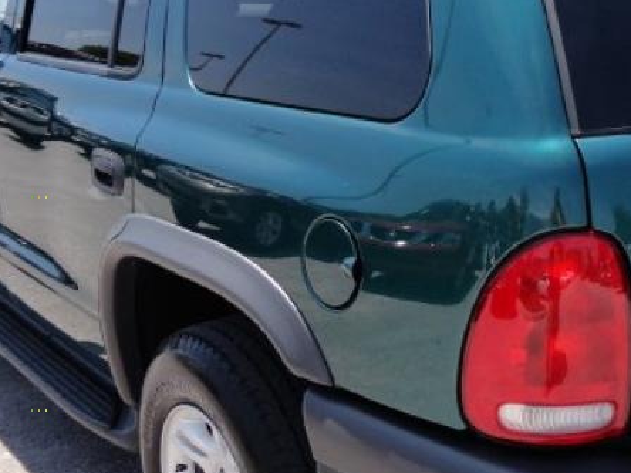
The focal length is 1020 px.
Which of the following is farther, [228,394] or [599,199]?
[228,394]

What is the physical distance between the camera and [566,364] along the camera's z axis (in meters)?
1.54

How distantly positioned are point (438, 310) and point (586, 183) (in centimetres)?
31

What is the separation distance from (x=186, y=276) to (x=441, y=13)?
802 millimetres

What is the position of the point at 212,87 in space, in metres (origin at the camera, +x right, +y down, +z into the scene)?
(-0.22, -0.32, 2.26)

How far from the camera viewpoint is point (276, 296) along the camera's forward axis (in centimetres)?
194

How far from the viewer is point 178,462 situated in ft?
8.05

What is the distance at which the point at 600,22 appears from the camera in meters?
1.63

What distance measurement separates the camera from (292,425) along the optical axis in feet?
6.61

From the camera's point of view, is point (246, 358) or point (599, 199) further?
point (246, 358)

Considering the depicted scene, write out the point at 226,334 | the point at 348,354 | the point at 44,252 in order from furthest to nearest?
the point at 44,252 → the point at 226,334 → the point at 348,354

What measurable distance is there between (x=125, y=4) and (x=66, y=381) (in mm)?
1132

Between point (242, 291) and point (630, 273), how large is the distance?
2.58 ft

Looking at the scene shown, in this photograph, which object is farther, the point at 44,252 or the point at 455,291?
the point at 44,252

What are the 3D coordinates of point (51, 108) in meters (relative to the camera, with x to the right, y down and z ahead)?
(-0.69, -0.34, 2.88)

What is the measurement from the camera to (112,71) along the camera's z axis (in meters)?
2.64

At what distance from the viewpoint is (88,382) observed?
3.11 m

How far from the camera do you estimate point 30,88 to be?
304 cm

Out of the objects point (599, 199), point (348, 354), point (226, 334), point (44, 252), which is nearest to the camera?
point (599, 199)

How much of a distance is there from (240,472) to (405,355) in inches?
23.3

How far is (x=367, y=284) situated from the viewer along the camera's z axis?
5.71 ft

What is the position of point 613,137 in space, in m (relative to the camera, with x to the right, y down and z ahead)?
(0.46, -0.16, 1.55)

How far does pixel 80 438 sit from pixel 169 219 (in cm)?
157
